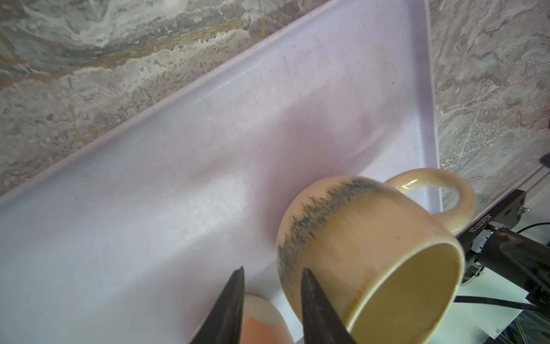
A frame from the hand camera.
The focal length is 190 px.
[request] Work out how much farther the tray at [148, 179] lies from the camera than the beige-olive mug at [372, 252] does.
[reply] roughly 35 mm
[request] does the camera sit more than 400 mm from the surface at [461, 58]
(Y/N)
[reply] N
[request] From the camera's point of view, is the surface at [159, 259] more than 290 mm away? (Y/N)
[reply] N
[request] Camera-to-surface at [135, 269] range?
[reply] roughly 132 mm
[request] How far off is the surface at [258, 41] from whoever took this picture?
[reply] roughly 120 mm
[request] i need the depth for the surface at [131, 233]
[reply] roughly 124 mm
